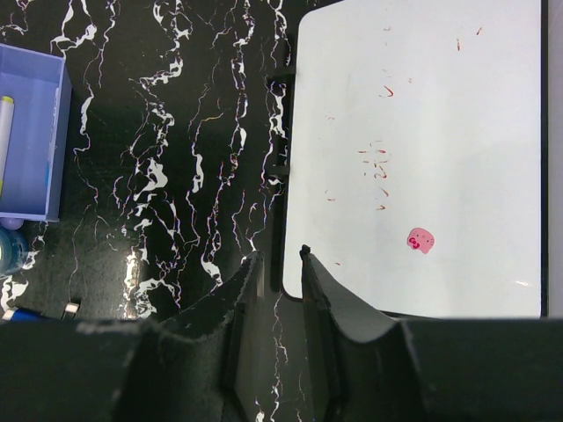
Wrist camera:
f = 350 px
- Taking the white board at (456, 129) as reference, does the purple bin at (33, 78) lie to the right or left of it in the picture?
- Left.
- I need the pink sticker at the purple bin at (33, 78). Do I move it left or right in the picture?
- Left.
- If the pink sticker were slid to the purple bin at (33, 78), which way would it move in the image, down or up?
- Up.
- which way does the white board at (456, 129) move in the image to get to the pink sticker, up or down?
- Down.
